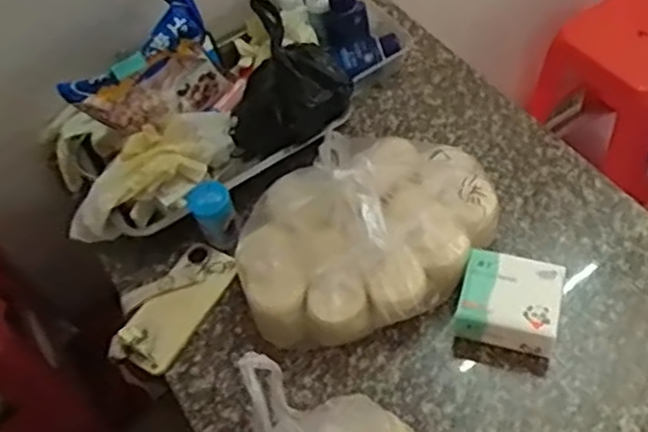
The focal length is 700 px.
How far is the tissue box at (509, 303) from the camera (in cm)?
79.9
